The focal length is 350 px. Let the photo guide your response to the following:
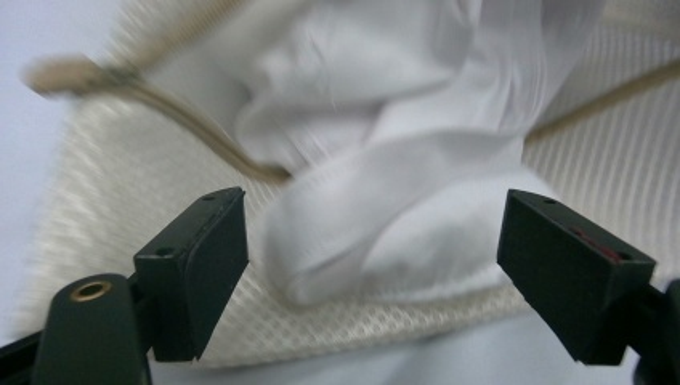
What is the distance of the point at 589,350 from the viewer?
66mm

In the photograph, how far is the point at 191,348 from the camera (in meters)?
0.064

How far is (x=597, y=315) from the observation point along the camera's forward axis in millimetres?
65

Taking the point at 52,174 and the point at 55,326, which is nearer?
the point at 55,326

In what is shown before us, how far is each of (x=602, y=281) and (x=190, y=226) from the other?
0.081 m

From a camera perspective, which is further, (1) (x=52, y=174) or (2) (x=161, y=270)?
(1) (x=52, y=174)

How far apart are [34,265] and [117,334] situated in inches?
3.90

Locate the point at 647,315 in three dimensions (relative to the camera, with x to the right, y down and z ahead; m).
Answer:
(0.053, 0.021, 0.060)

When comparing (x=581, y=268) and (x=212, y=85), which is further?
(x=212, y=85)

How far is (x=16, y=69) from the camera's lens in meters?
0.185

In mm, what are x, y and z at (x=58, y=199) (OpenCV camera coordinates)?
(-110, 3, 135)

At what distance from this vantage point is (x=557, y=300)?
0.074 meters

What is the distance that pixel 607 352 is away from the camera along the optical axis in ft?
0.214

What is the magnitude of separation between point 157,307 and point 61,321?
0.014m

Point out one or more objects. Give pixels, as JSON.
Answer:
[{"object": "white cloth", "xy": [385, 209]}]

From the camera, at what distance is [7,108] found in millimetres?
166

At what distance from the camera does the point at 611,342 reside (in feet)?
0.214
